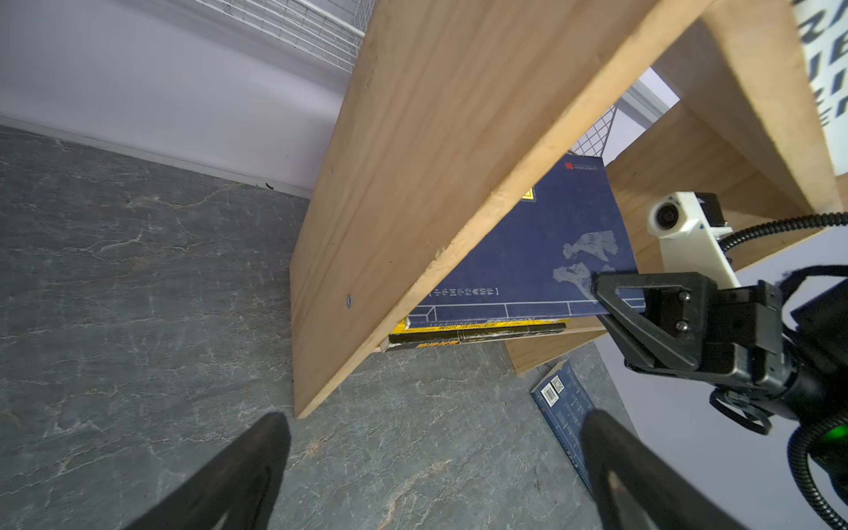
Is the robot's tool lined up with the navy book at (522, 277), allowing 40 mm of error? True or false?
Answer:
False
